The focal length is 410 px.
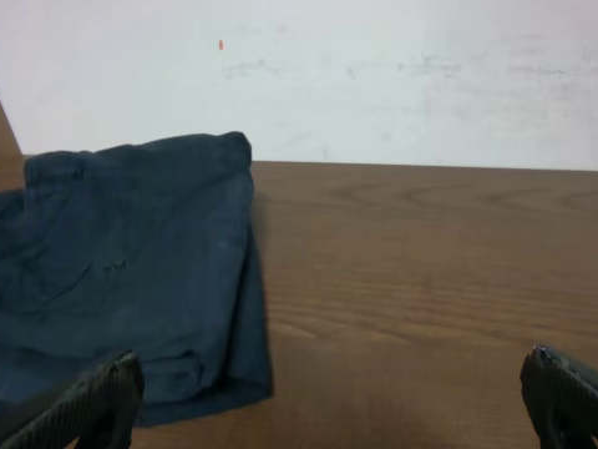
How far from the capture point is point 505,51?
1.620ft

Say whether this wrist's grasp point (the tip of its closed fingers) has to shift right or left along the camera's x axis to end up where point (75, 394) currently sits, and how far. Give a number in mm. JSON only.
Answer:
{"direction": "left", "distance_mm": 47}

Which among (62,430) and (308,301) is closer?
(62,430)

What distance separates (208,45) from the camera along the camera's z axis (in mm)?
556

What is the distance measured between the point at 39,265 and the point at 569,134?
635mm

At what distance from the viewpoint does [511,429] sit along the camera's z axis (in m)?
0.24

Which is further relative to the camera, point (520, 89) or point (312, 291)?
point (520, 89)

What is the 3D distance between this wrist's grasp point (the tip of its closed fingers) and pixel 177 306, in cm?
18.7

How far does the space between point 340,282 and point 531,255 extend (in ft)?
0.66

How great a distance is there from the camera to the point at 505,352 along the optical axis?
0.29 metres

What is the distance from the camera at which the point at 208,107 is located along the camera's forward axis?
602mm

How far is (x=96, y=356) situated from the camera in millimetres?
249

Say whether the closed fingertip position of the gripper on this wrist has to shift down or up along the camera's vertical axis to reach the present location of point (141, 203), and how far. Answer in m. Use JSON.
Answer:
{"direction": "up", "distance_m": 0.052}

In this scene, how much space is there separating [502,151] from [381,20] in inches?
9.87

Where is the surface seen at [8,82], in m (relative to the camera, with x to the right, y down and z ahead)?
(-0.425, -0.207, 0.629)

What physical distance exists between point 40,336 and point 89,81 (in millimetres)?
472

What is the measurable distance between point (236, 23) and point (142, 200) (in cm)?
29.5

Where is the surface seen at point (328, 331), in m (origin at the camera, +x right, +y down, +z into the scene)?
(0.024, 0.086, 0.326)

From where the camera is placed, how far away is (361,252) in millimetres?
416

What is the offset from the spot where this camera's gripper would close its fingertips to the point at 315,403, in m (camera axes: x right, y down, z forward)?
(0.004, 0.086, 0.176)

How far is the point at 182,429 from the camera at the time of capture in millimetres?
262

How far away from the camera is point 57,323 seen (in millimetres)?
256

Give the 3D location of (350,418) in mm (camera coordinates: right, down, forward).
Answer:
(34, 126, 260)

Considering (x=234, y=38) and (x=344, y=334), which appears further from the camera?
(x=234, y=38)

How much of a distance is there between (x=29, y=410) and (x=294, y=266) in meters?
0.34

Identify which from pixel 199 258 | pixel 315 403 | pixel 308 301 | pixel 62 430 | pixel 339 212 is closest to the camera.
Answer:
pixel 62 430

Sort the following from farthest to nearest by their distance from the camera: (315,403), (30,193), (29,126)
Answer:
(29,126), (30,193), (315,403)
